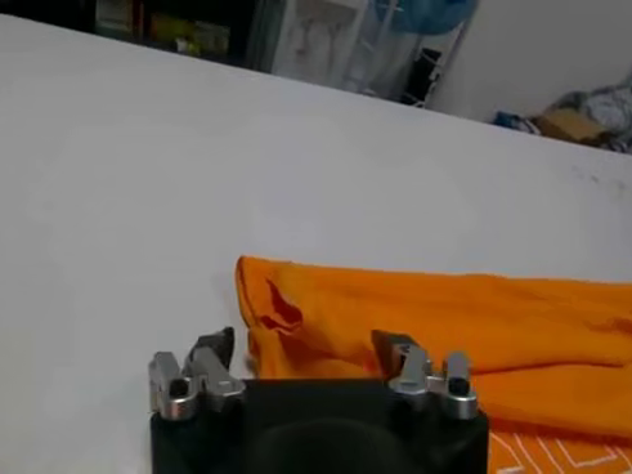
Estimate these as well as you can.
How far into the scene is the orange T-shirt at [487, 335], counting from the camera? In inches, please. 10.9
how far away is the spot at [429, 327] from the camera in this shot
In inches, please. 10.6
Please give distance of the orange T-shirt at [487, 335] from the spot at [433, 161]. In inches, please. 9.5
The spot at [21, 22] is how far from the camera? In inches, please. 17.1
Guess how far the spot at [554, 62] is from the lens. In inches, please. 92.8
Camera-to-spot at [433, 161] range? In inches, please. 18.4
Who's closer to the camera, the spot at [385, 108] or the spot at [393, 23]? spot at [385, 108]
If I'm looking through this camera, how far away is the spot at [37, 32]? In inches, please. 16.7
